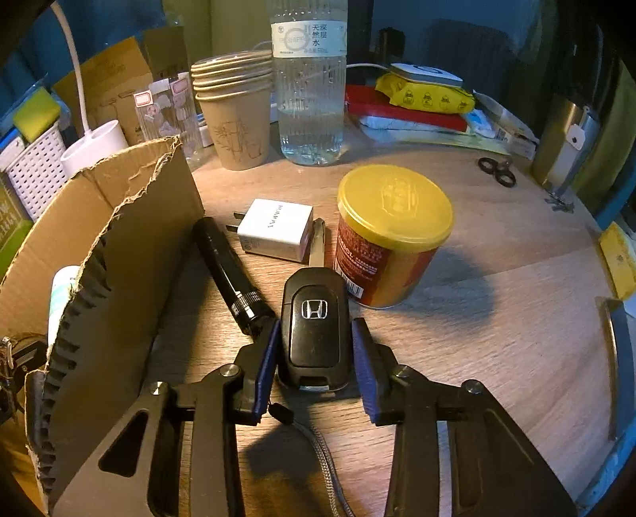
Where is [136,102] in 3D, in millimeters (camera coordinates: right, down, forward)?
(-163, -145, 145)

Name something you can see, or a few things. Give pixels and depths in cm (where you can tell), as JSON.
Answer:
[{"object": "black Honda car key", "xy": [314, 322], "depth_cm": 11.5}, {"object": "water bottle", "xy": [310, 80]}, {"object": "box", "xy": [119, 223], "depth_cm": 8.1}, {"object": "steel flask", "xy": [565, 139]}, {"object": "white charger", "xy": [274, 229], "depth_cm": 14.7}, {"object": "black flashlight", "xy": [227, 267], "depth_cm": 13.4}]

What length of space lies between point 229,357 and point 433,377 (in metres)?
0.111

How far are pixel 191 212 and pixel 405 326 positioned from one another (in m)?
0.155

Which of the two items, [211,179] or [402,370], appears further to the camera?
[211,179]

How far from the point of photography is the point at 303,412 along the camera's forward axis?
103mm

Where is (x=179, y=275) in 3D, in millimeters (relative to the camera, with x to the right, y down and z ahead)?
(-91, 11, 147)

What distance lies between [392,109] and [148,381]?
364 millimetres

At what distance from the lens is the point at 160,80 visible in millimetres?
172

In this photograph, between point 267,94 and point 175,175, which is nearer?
point 175,175

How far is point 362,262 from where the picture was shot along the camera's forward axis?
11.1 centimetres

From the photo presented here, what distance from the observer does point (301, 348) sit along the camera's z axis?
10.8cm

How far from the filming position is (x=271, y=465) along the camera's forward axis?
8.5 cm

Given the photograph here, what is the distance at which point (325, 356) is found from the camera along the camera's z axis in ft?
0.348

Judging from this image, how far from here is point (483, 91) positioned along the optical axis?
0.326m

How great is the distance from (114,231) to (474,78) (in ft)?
1.947

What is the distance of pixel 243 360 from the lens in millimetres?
85

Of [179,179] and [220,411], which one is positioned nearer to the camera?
[220,411]
